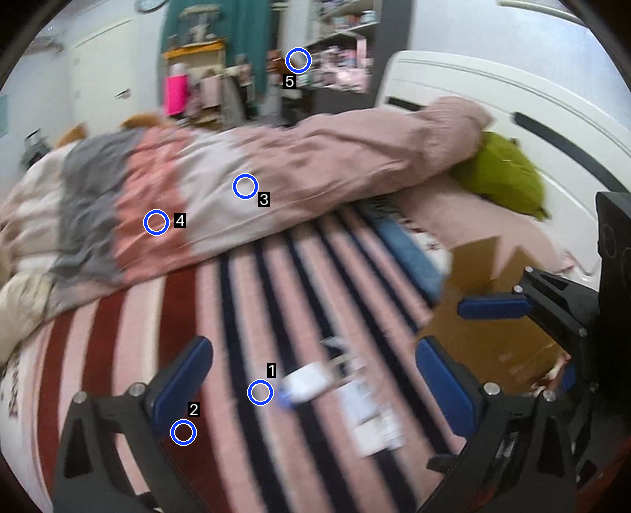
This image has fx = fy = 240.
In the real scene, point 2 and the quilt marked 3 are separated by 41.8 centimeters, point to point.
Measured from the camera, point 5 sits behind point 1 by 169.7 centimeters.
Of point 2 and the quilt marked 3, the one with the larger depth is the quilt marked 3.
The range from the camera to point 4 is 36.7 centimeters.
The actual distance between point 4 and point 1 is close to 33.8 centimeters.
